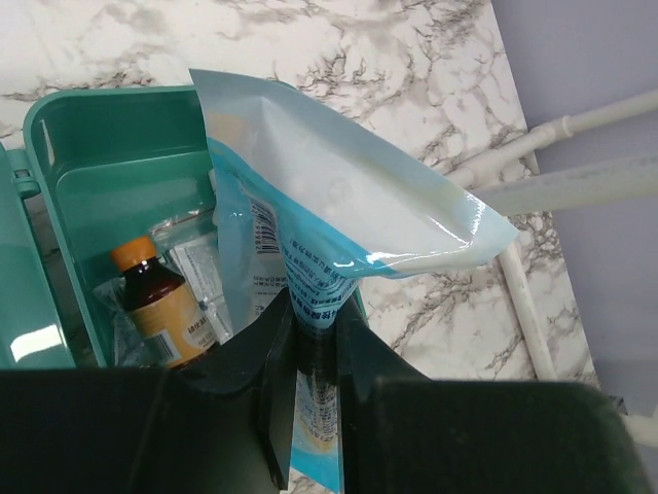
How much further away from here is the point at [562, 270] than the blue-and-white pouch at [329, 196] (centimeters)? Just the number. 55.2
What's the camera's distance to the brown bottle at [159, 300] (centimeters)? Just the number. 26.5
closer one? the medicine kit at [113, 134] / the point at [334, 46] medicine kit at [113, 134]
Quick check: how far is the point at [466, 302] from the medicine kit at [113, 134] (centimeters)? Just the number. 43.1
